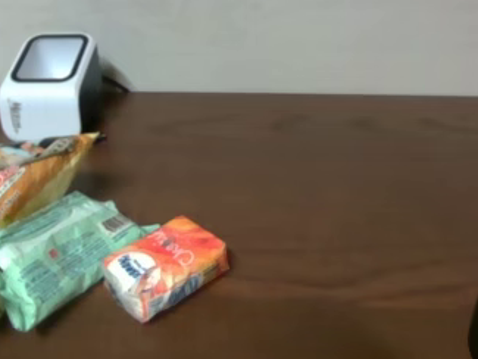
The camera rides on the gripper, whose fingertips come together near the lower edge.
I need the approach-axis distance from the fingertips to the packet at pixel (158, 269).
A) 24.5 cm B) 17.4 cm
B
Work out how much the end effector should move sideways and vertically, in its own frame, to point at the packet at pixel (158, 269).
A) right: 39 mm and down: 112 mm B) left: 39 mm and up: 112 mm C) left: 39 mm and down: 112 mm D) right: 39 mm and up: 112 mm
C
